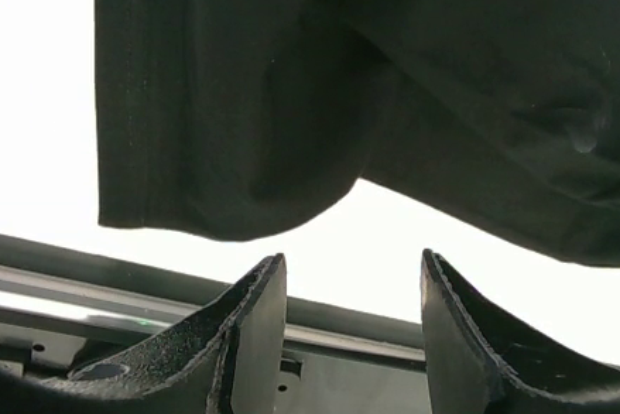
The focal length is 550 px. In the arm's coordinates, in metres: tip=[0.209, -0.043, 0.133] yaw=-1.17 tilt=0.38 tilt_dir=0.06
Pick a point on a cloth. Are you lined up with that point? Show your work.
Cloth: pixel (548, 47)
Spot straight below the gripper: (321, 120)
Gap right in the image ~ 0.106 m
Gap up in the image ~ 0.025 m
Image right, in the arm's axes = (cos(yaw), sin(yaw)) = (cos(-1.17), sin(-1.17)) = (0.390, -0.921)
Image up, in the arm's axes = (-sin(yaw), cos(yaw)) = (0.921, 0.390)
Move = gap right * image right + gap up * image up = 0.106 * (0.390, -0.921) + 0.025 * (0.921, 0.390) = (0.064, -0.088) m
Target = tip + move = (0.209, -0.043) + (0.064, -0.088) = (0.273, -0.131) m
Length of the move = sqrt(0.064**2 + (-0.088)**2) = 0.109 m
Lined up (within 0.02 m)? 0.109 >= 0.02, so no
